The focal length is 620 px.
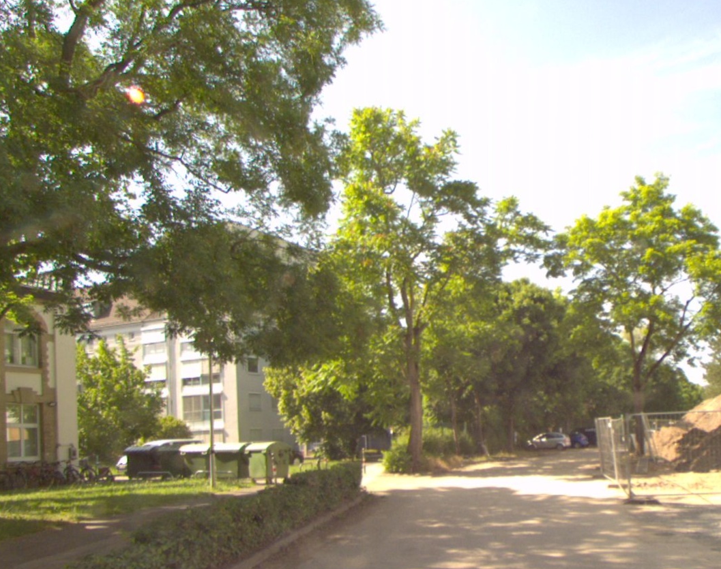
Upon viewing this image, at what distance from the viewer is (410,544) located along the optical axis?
9187mm

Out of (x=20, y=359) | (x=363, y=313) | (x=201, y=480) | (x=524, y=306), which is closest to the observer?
(x=363, y=313)

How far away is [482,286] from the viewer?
75.6ft

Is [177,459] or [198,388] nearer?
[177,459]

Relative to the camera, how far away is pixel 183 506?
585 inches

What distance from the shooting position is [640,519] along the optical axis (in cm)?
1068

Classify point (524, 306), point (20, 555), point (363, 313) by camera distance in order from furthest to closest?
1. point (524, 306)
2. point (363, 313)
3. point (20, 555)

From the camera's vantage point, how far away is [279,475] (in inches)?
772

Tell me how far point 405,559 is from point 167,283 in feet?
15.1

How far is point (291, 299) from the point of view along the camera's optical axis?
10.4 metres

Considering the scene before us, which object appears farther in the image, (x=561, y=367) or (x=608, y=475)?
(x=561, y=367)

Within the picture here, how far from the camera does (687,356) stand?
2581 centimetres

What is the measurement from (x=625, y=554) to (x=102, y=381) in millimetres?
39429

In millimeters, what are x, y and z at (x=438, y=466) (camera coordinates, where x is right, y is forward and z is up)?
(3288, 24665, -7364)

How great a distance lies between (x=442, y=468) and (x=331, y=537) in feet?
50.0

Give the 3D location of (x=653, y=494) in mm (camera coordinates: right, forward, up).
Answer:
(7399, 13985, -5111)

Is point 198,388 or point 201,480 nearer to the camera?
point 201,480

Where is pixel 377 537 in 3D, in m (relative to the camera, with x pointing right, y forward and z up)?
(0.29, 9.98, -4.20)

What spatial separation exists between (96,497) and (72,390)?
1105 cm

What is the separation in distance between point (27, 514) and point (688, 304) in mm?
21257

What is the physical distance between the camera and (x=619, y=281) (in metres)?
23.4

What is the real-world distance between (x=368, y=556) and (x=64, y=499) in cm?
1211

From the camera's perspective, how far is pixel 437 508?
13.7 metres
